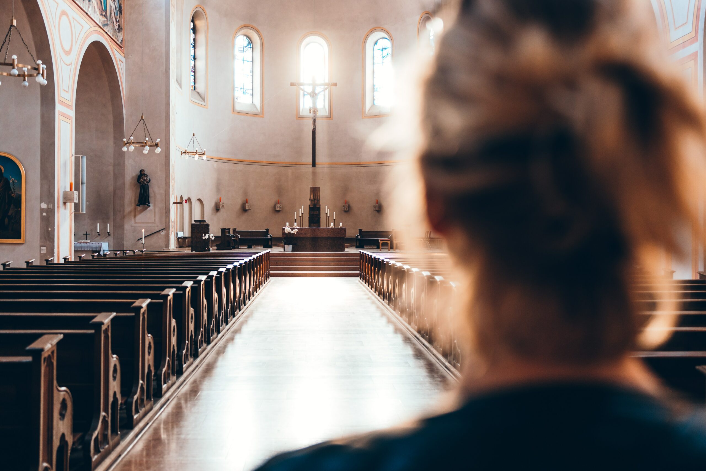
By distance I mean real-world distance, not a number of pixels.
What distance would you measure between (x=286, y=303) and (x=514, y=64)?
821 centimetres

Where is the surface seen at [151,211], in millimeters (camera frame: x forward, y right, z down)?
(14094, -5843, -687)

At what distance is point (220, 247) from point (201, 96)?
581 cm

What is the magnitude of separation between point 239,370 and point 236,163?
51.4ft

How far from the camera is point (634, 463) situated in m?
0.41

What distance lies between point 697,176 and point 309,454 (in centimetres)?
47

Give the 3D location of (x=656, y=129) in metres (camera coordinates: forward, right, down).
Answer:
(0.47, 0.29, -0.10)

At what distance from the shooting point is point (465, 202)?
1.61 ft

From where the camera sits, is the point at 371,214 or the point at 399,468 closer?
the point at 399,468

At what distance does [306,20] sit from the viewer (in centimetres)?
2017

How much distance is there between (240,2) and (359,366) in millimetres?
18284

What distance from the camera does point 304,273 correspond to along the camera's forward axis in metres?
13.3

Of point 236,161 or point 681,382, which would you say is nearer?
point 681,382

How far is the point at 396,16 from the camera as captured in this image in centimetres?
1988

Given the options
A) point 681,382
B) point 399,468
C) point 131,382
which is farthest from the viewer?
point 131,382

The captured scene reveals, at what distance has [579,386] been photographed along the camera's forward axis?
47 centimetres

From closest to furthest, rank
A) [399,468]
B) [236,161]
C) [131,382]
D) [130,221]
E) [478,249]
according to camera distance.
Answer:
[399,468] → [478,249] → [131,382] → [130,221] → [236,161]

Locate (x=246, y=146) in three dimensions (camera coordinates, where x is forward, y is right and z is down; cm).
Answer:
(1953, -427, -359)

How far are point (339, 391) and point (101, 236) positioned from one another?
480 inches

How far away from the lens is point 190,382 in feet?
13.7

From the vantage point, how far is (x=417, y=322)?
6.16 m

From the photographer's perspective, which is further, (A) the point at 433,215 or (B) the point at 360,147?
(B) the point at 360,147

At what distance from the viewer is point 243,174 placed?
63.6 ft
